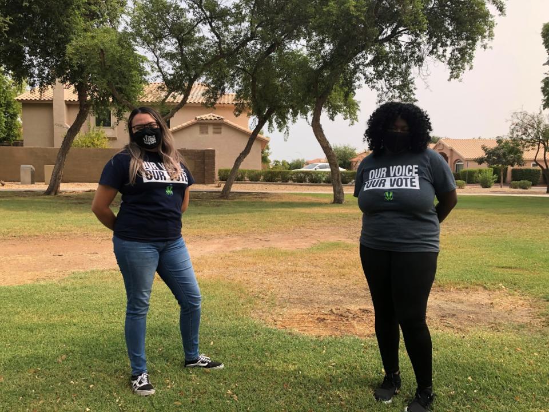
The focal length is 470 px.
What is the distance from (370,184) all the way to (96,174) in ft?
98.9

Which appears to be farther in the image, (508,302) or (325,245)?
(325,245)

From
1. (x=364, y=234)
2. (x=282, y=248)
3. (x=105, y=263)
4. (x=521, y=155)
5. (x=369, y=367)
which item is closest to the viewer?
(x=364, y=234)

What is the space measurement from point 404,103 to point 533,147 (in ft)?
115

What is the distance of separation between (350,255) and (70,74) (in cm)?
1537

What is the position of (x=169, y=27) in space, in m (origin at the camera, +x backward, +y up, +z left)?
(-17.45, 6.61, 3.88)

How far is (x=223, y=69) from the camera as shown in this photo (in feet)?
62.6

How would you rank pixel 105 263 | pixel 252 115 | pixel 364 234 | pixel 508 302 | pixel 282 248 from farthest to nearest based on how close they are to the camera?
1. pixel 252 115
2. pixel 282 248
3. pixel 105 263
4. pixel 508 302
5. pixel 364 234

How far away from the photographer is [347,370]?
3.45m

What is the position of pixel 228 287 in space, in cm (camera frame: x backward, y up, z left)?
(-584, -101, 57)

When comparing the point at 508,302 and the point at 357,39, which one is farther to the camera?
the point at 357,39

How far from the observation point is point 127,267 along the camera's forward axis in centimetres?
297

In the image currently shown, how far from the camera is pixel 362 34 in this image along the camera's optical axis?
16.4 metres

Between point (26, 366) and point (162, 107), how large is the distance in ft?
59.7

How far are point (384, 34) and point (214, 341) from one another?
1685 centimetres

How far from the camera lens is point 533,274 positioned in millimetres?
6512

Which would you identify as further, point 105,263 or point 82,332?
point 105,263

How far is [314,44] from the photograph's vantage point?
18.1 m

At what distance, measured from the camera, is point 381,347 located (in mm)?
3105

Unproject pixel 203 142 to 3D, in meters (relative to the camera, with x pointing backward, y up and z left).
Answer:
(-37.22, 4.98, 5.61)

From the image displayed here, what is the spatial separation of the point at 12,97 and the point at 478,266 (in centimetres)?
5069

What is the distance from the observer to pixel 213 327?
4355 mm

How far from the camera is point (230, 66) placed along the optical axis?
18922 millimetres
